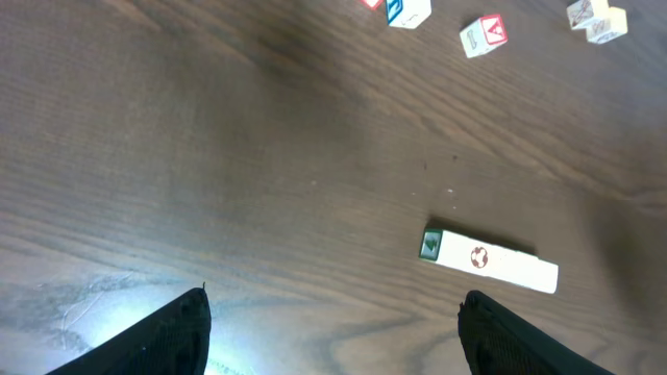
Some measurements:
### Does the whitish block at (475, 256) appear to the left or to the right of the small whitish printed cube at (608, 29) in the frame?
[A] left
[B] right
A

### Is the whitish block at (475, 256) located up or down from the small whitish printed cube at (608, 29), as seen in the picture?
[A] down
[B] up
A

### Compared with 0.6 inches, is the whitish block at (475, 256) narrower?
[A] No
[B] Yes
A

